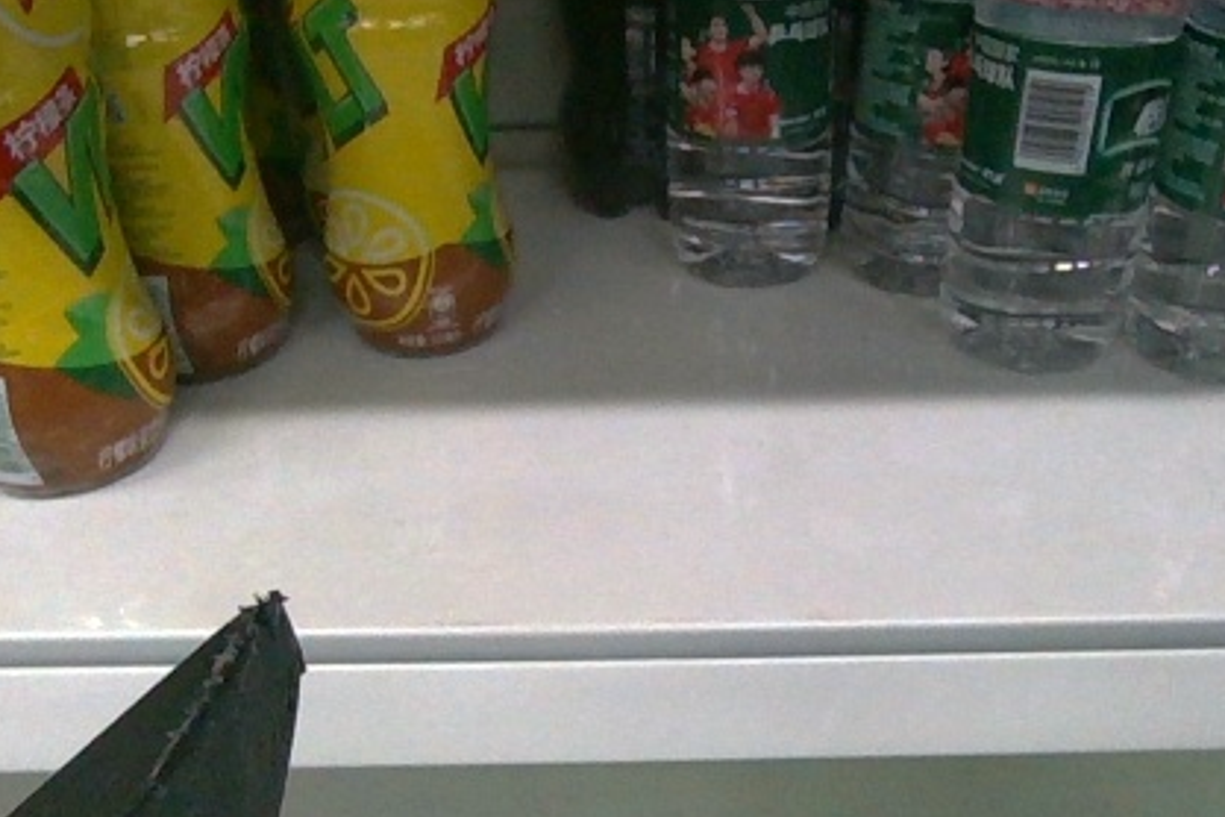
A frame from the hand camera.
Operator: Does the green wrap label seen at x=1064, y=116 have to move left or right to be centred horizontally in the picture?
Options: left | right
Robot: left
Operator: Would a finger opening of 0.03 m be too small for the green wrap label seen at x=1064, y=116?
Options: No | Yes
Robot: Yes
